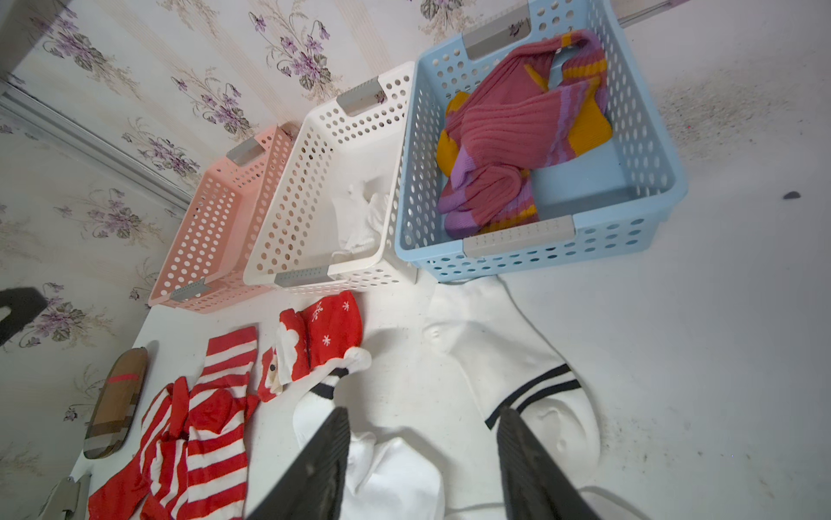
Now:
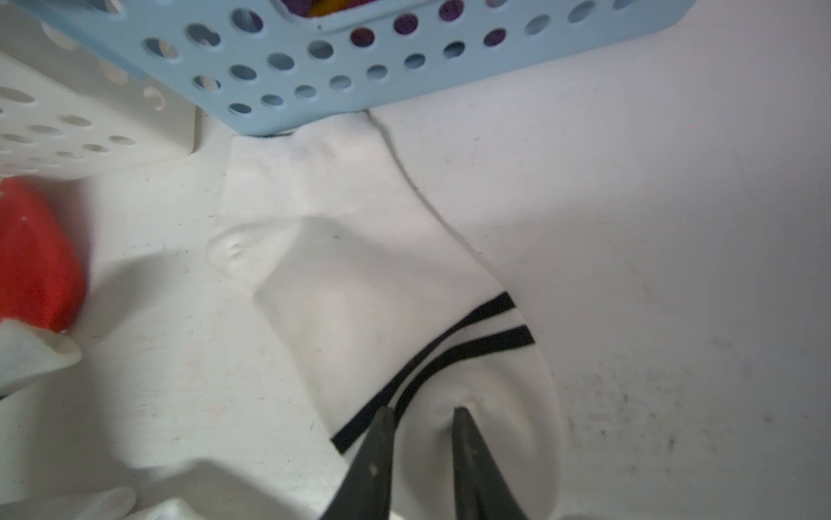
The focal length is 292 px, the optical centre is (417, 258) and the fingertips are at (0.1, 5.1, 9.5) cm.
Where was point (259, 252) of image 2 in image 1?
[447, 335]
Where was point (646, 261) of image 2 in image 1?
[633, 361]
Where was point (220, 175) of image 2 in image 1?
[426, 296]
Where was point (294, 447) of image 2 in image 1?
[450, 428]
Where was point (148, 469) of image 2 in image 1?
[382, 427]
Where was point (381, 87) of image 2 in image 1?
[503, 269]
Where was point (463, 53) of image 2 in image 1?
[538, 260]
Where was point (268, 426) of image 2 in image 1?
[439, 415]
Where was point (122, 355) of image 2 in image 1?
[374, 372]
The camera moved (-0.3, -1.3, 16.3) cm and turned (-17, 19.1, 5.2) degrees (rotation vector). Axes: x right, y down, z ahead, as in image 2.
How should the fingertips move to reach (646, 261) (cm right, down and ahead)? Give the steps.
In image 1: (633, 361)
Lens distortion: small
Corrected for the turn = (633, 361) rotated by (17, -19.1, -5.2) degrees = (506, 249)
Parallax in x = 506 − 646 = -140 px
Pixels from centre = 506 − 417 = 89 px
Depth = (focal length × move right − pixels from centre × move ahead) / parallax = (292 × (-0.3) − 89 × 16.3) / (-140) = (-87.6 − 1450.7) / (-140) = -1538.3 / (-140) = 11.0 cm
Right of the camera = (x − centre x) × depth / focal length = (646 − 417) × 11.0 / 292 = 8.6 cm
Down from the camera = (y − centre y) × depth / focal length = (261 − 258) × 11.0 / 292 = 0.1 cm
Offset = (right, down, depth) − fingertips = (8.6, 0.1, 11.0) − (0.1, 5.1, 9.5) = (8.5, -5.0, 1.5) cm
Between the fingers? no
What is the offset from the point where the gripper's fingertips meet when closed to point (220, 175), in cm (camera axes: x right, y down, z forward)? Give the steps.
In image 1: (426, 296)
Lens distortion: small
Corrected for the turn = (426, 296) rotated by (17, -19.1, -5.2) degrees = (325, 211)
Parallax in x = 325 − 220 = 105 px
Pixels from centre = 325 − 417 = -92 px
Depth = (focal length × move right − pixels from centre × move ahead) / parallax = (292 × (-0.3) − (-92) × 16.3) / 105 = (-87.6 − (-1499.6)) / 105 = 1412 / 105 = 13.4 cm
Right of the camera ≈ -9.1 cm
Down from the camera ≈ -3.6 cm
Offset = (right, down, depth) − fingertips = (-9.1, -3.6, 13.4) − (0.1, 5.1, 9.5) = (-9.2, -8.7, 3.9) cm
Between the fingers? no
